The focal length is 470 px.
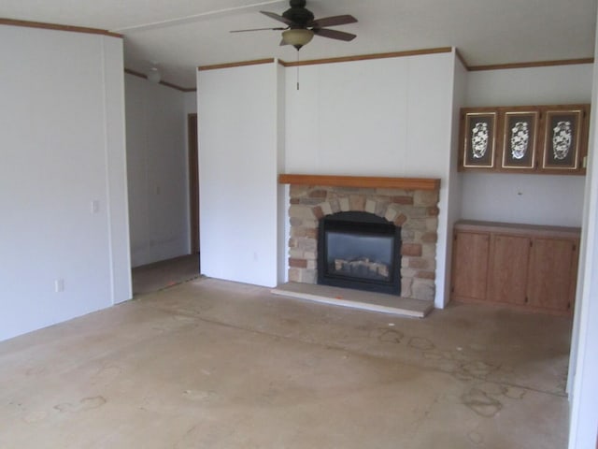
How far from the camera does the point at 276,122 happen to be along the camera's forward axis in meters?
5.37

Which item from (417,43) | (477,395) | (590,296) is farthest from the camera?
(417,43)

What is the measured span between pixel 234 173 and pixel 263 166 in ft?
1.35

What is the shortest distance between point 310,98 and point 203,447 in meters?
3.96

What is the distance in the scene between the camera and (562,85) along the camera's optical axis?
16.2ft

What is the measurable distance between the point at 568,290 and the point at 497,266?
2.25 feet

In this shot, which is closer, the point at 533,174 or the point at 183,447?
the point at 183,447

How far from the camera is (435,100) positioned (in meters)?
4.74

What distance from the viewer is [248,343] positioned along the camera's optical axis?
3902mm

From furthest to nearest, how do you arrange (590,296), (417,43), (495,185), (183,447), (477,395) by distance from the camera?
1. (495,185)
2. (417,43)
3. (477,395)
4. (183,447)
5. (590,296)

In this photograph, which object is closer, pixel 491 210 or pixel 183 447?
pixel 183 447

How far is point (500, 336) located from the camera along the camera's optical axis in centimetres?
415

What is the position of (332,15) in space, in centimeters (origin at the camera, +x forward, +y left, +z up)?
(379, -27, 170)

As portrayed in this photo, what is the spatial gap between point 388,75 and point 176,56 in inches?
93.5

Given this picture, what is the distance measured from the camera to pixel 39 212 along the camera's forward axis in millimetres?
4109

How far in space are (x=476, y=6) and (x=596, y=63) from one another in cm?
109

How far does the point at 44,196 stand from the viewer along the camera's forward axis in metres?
4.13

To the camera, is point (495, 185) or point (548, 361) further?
point (495, 185)

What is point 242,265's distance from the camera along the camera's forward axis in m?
5.80

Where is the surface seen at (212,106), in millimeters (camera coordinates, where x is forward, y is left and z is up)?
(5797, 1076, 1471)

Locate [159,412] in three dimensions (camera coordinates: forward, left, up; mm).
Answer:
(2840, 852, -1142)

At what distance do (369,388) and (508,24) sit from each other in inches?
122

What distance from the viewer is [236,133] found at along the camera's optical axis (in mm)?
5641
